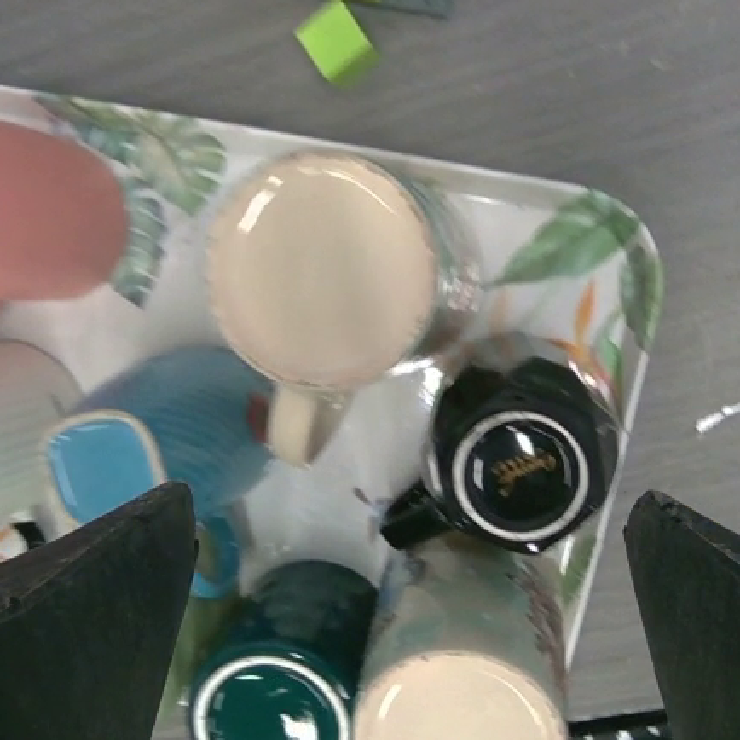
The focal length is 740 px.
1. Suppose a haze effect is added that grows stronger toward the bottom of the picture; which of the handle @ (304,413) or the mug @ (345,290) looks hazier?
the handle
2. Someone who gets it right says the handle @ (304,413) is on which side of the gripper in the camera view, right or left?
left
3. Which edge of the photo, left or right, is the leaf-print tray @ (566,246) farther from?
left
